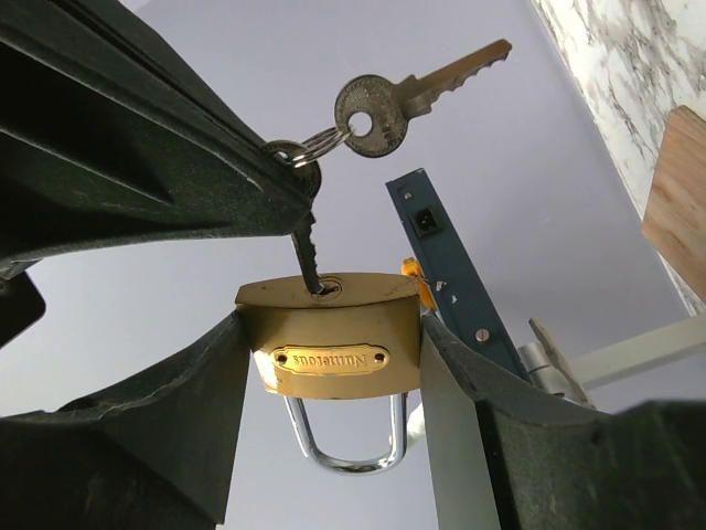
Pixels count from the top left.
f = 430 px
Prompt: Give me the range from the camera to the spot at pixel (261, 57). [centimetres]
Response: Roughly 76 cm

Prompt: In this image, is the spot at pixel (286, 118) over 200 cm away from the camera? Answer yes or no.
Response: No

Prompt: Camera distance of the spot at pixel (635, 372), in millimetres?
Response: Roughly 438 mm

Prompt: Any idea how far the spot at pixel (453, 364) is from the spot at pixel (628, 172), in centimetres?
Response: Roughly 64 cm

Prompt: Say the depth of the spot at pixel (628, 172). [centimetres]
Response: Roughly 60 cm

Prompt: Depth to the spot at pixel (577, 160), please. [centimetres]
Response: Roughly 66 cm

